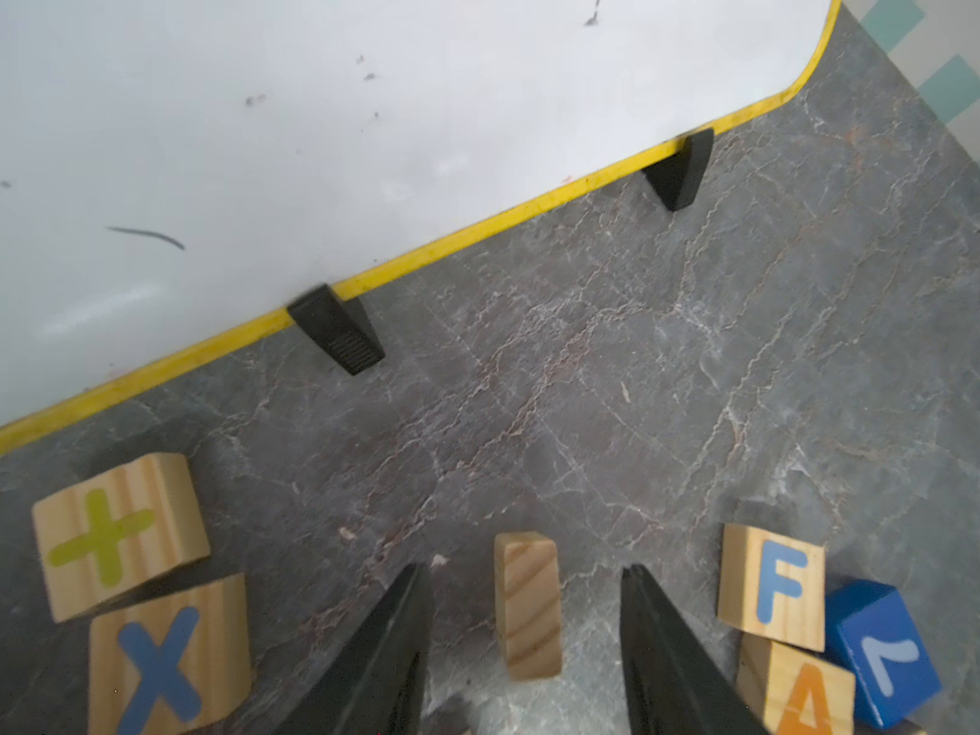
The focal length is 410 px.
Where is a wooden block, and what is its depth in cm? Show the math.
Position in the image: (119, 527)
Endpoints: (94, 477), (138, 584)
Size in the image = sqrt((138 - 94)**2 + (584 - 477)**2) = 116 px
Physical size ~ 2.9 cm
Distance from the camera = focal length * physical size / size in the image = 410 * 2.9 / 116 = 10.2 cm
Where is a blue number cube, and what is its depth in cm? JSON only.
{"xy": [874, 641], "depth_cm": 13.5}
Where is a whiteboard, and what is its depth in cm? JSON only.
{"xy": [299, 136], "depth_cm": 9.3}
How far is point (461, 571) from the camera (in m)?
0.132
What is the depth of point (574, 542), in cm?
14.1
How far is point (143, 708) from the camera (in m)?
0.099
